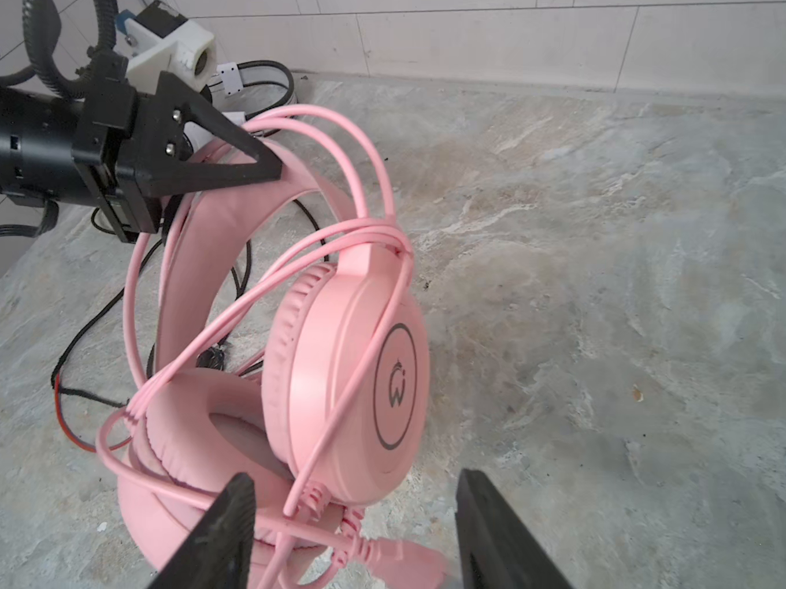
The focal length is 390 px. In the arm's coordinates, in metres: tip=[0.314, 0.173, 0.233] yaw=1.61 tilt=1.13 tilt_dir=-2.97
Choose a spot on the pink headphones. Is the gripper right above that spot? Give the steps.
Pink headphones: pixel (319, 429)
Spot straight below the gripper: (438, 552)
Error right in the image ≈ -0.023 m
Error up in the image ≈ 0.028 m
Image right, in the arm's axes = (cos(yaw), sin(yaw)) = (cos(1.61), sin(1.61)) = (-0.039, 0.999)
Image up, in the arm's axes = (-sin(yaw), cos(yaw)) = (-0.999, -0.039)
Move = error right · image right + error up · image up = -0.023 · (-0.039, 0.999) + 0.028 · (-0.999, -0.039) = (-0.027, -0.024) m
Target = tip + move = (0.314, 0.173) + (-0.027, -0.024) = (0.287, 0.149) m
Distance to move = √((-0.027)² + (-0.024)²) = 0.036 m
Lined up (within 0.02 m)? 0.036 ≥ 0.02, so no
